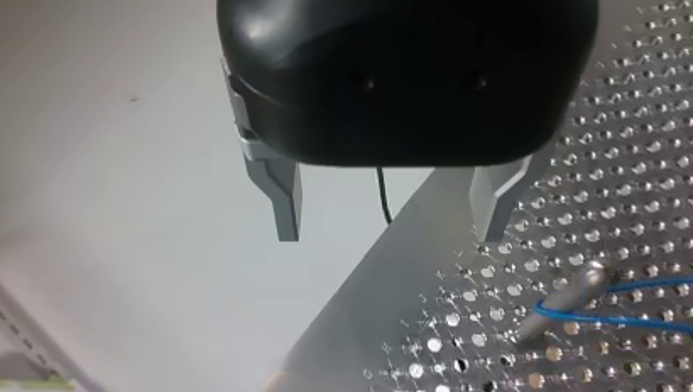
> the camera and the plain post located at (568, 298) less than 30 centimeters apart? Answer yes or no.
Yes
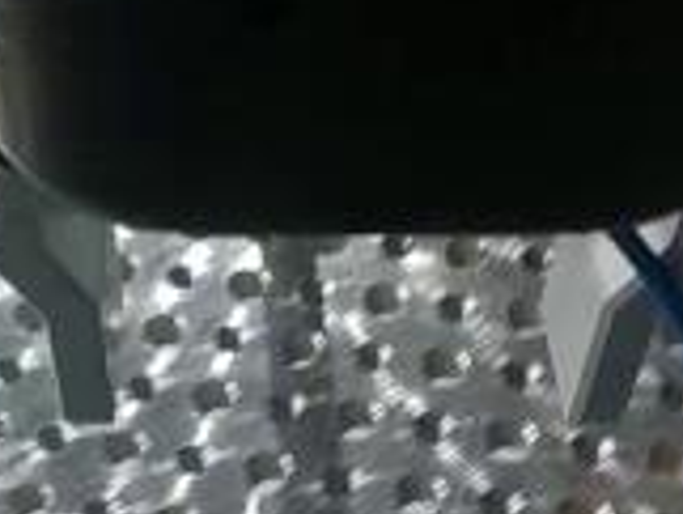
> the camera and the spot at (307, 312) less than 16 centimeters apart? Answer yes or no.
No
